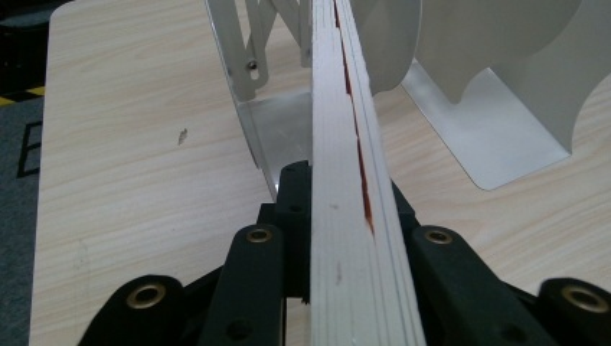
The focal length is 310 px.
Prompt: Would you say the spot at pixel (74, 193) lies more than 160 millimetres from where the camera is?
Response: yep

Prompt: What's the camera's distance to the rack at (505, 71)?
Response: approximately 276 millimetres

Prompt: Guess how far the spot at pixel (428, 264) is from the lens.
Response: approximately 67 millimetres

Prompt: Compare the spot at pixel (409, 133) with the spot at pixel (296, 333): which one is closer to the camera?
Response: the spot at pixel (296, 333)

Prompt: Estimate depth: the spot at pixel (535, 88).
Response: approximately 255 millimetres

